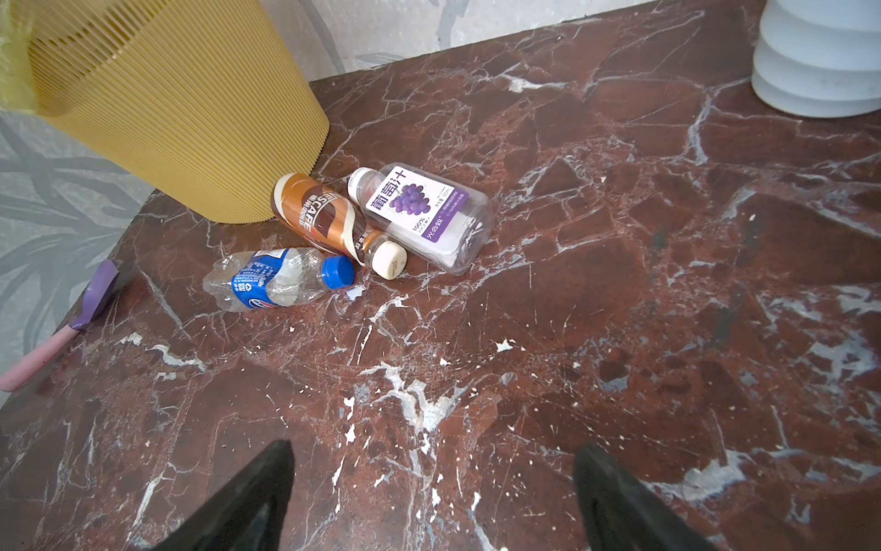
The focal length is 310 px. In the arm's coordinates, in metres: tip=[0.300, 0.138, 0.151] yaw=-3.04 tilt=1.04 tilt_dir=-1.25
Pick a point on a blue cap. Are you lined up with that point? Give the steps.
Blue cap: pixel (337, 270)
Spot straight below the gripper: (499, 464)
Offset right in the picture ≈ -0.129 m
Offset up in the picture ≈ 0.153 m
Picture right, in the arm's axes = (cos(yaw), sin(yaw)) = (cos(-3.04), sin(-3.04)) = (-0.995, -0.101)
Picture up, in the arm's axes = (-sin(yaw), cos(yaw)) = (0.101, -0.995)
Move = offset right × picture right + offset up × picture up = -0.129 × (-0.995, -0.101) + 0.153 × (0.101, -0.995) = (0.144, -0.139) m
Goal = tip + move = (0.300, 0.138) + (0.144, -0.139) = (0.444, -0.001) m
Distance to move = √(0.144² + (-0.139)²) = 0.200 m
Lined up (within 0.02 m)? 0.200 ≥ 0.02, so no
